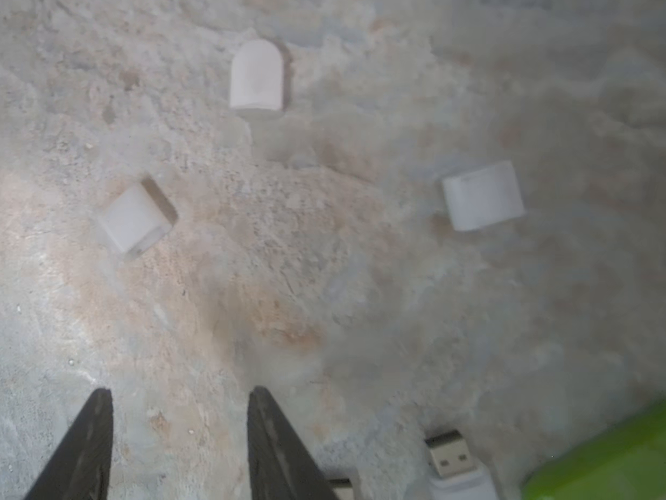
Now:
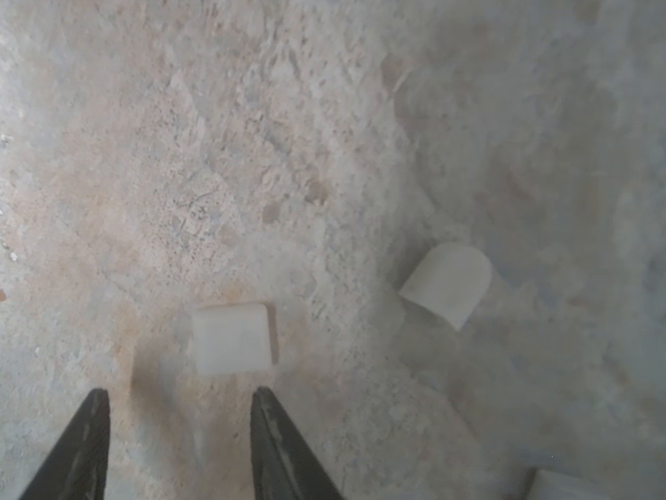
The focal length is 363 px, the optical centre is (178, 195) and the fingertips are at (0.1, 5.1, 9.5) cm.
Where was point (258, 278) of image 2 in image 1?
[128, 166]
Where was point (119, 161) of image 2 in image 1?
out of view
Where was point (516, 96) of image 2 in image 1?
out of view
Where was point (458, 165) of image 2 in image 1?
out of view
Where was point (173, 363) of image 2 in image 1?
[109, 264]
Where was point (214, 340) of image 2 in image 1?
[123, 230]
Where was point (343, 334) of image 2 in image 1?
[212, 168]
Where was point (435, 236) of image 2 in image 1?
[231, 52]
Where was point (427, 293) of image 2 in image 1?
[240, 96]
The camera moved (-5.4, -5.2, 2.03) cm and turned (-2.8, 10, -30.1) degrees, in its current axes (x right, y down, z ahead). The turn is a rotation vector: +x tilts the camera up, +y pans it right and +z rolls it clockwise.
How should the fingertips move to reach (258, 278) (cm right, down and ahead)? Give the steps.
In image 1: (128, 166)
Lens distortion: small
Without the rotation = (128, 166) rotated by (2.8, -10, 30.1) degrees = (91, 109)
Disparity in y = 109 - 278 = -169 px
Pixels from centre = 109 - 195 = -86 px
Depth = (focal length · move down - pixels from centre · move ahead) / disparity = (363 · (-5.2) - (-86) · 2.03) / (-169) = (-1887.6 - (-174.58)) / (-169) = -1713.02 / (-169) = 10.1 cm
Right of the camera = (x - centre x) · depth / focal length = (258 - 178) · 10.1 / 363 = 2.2 cm
Down from the camera = (y - centre y) · depth / focal length = (278 - 195) · 10.1 / 363 = 2.3 cm
Offset = (right, down, depth) - fingertips = (2.2, 2.3, 10.1) - (0.1, 5.1, 9.5) = (2.1, -2.8, 0.6) cm
Would closing now pinch that exact spot? no
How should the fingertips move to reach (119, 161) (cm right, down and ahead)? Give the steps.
In image 1: out of view, so can't triangulate
Depth by eye ≈ 10.2 cm
Right of the camera = (x - centre x) · depth / focal length = (119 - 178) · 10.2 / 363 = -1.7 cm
Down from the camera = (y - centre y) · depth / focal length = (161 - 195) · 10.2 / 363 = -1.0 cm
Offset = (right, down, depth) - fingertips = (-1.7, -1.0, 10.2) - (0.1, 5.1, 9.5) = (-1.8, -6.1, 0.7) cm
Would closing now pinch that exact spot? no
